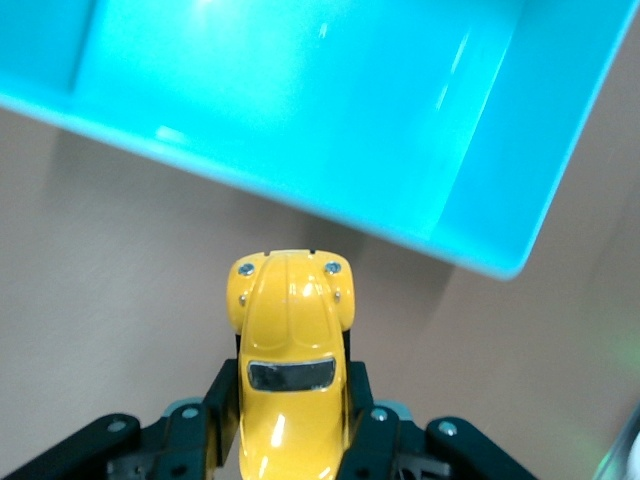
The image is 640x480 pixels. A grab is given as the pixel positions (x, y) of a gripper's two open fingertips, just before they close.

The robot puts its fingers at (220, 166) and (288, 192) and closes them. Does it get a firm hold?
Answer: No

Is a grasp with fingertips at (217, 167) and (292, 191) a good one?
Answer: No

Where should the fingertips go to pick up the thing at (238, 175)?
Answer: [[248, 201], [262, 159]]

